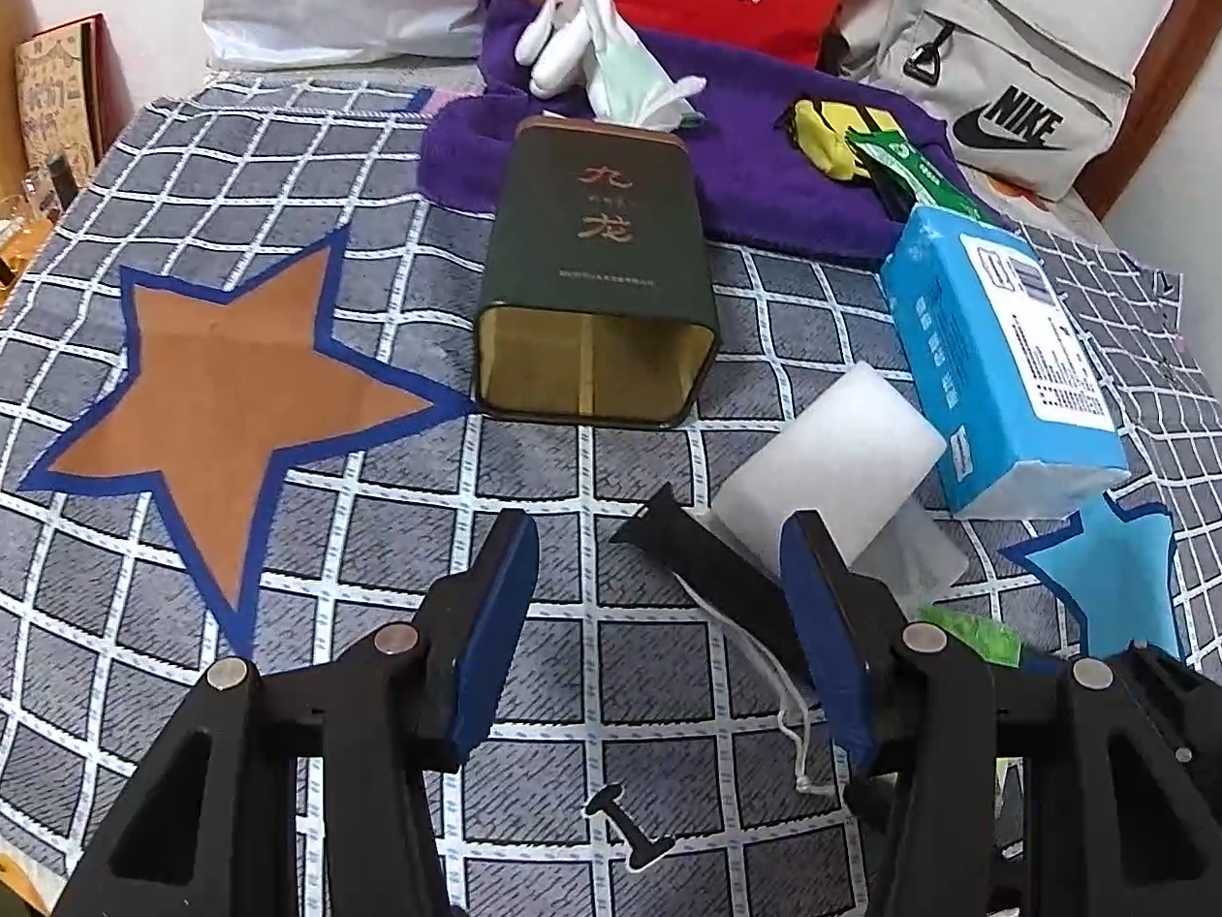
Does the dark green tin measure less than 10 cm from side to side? yep
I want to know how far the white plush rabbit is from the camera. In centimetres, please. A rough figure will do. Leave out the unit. 32
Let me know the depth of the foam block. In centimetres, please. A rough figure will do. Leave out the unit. 19
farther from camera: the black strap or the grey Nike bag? grey Nike bag
